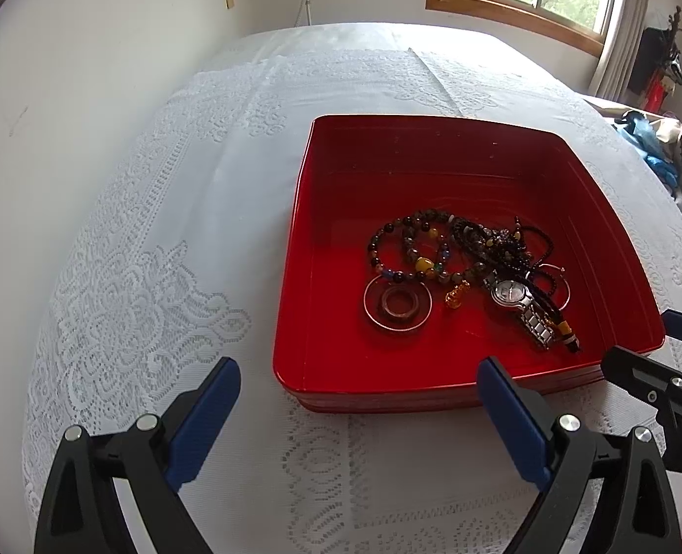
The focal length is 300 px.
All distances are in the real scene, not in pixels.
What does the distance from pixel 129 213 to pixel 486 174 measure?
0.416 metres

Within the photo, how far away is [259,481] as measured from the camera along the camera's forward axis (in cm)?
15.5

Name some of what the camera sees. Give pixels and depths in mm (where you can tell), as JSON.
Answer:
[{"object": "silver watch", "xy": [519, 301], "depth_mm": 192}, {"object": "round ring pendant", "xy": [397, 303]}, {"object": "lace cloth", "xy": [135, 277]}, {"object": "coloured bead bracelet", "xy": [406, 247]}, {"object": "white wall", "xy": [62, 55]}, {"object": "gold charm", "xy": [457, 295], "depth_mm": 201}]

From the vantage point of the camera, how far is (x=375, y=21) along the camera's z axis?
49.46 inches

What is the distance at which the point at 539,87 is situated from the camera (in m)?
0.461

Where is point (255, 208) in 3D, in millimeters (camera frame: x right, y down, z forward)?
(-83, -66, 278)

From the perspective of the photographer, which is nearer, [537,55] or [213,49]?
[213,49]

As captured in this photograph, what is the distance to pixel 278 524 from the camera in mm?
138

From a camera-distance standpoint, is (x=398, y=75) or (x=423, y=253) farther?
(x=398, y=75)

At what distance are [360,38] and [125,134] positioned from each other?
2.086 ft

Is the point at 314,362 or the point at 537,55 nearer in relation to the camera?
the point at 314,362

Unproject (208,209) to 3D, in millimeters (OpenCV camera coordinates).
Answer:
(-137, -70, 286)

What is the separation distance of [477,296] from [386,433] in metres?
0.120

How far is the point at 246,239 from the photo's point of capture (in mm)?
258

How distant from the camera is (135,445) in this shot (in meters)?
0.057

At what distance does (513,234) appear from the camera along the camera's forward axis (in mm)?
232

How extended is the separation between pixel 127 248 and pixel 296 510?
29.9 centimetres

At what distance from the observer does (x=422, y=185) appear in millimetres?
280
